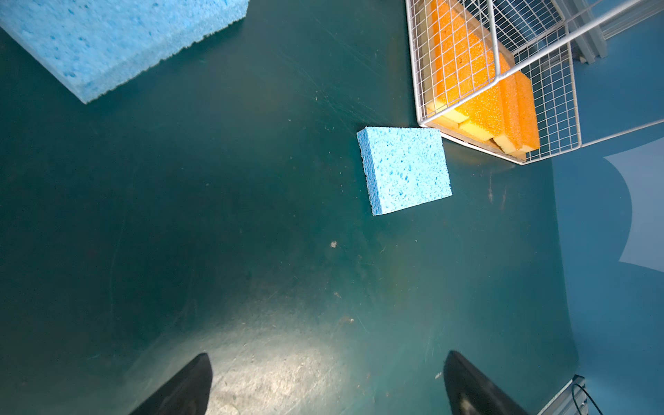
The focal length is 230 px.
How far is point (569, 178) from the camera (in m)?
0.518
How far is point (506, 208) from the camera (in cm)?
38.0
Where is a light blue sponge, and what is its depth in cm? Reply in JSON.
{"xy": [402, 153], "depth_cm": 22.7}
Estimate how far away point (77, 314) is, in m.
0.111
